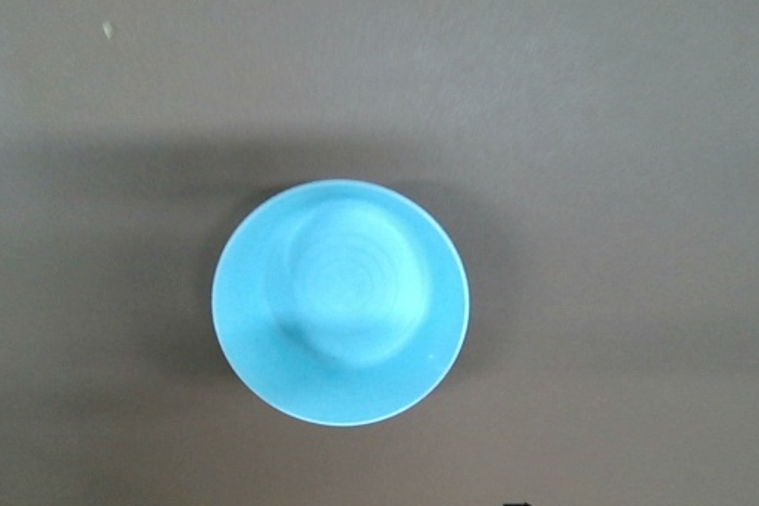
Planning a pinch grasp: is the blue bowl @ (x=343, y=296) narrower than the 0.077 metres finger gap?
Nope
